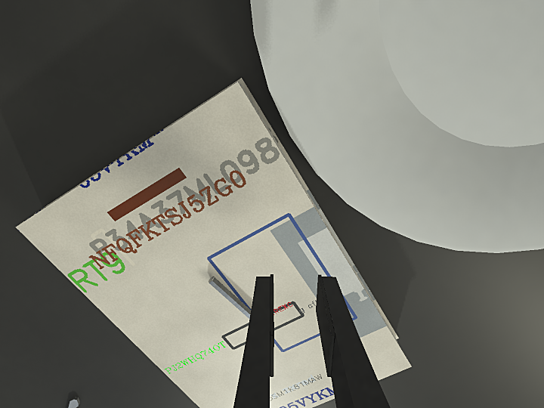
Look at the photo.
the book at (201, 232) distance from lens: 16.6 centimeters
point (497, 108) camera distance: 16.3 centimeters
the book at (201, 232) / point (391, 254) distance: 10.8 centimeters
